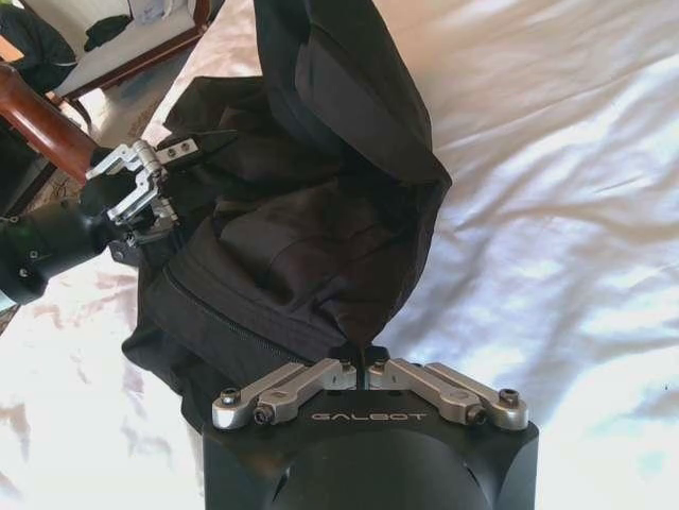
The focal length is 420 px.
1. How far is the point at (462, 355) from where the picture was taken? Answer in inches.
About 13.0 in from the camera.
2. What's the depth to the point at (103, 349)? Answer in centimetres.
Approximately 52.5 cm.
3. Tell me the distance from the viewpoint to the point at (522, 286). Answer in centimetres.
About 33.9 cm.
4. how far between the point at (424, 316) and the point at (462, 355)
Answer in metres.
Roughly 0.047 m.
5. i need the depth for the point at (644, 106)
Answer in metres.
Its depth is about 0.380 m.
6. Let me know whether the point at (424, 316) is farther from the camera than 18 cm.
Yes.
